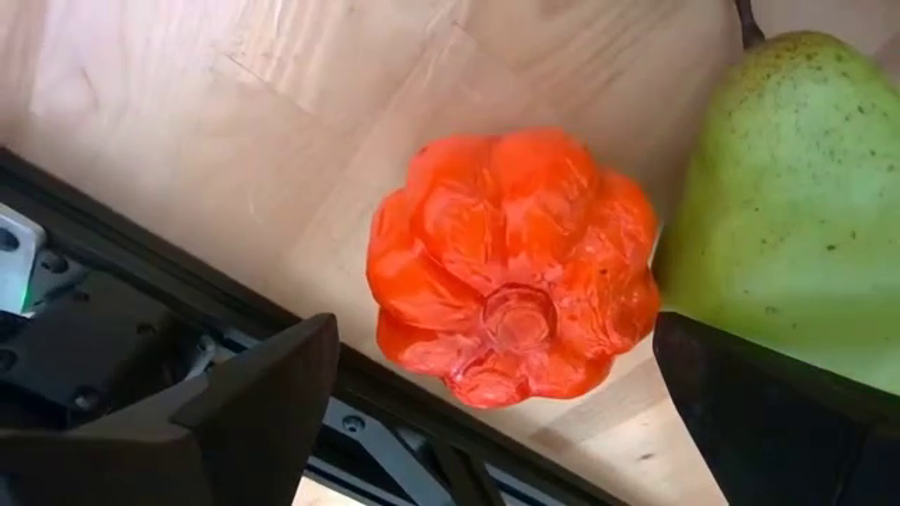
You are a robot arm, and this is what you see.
Measured left/right from the fingertips, the green pear sits 0.062 metres right.
With the gripper as reference, the black rail sits to the left.
In the plane perpendicular to the gripper's axis, the tool must move to align with the small orange-red ribbed fruit by 0.002 metres right and 0.021 metres up.
Viewed through the wrist-mounted camera, the green pear is displaced vertically from the gripper's boresight by 0.033 metres up.
